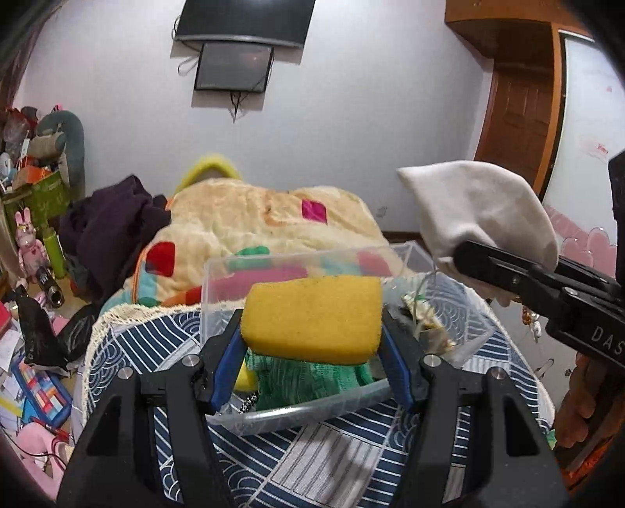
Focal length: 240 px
Q: If the dark purple garment seen at column 107, row 228 were pushed to the yellow sponge seen at column 320, row 320, would it move closer to the viewer or farther from the viewer?
A: Closer.
Q: In the photo, is the yellow sponge seen at column 320, row 320 further right or further left than the dark purple garment seen at column 107, row 228?
A: Right.
Q: Image-space vertical direction needed to move the yellow sponge seen at column 320, row 320 onto the dark purple garment seen at column 107, row 228: up or down?
A: Up.
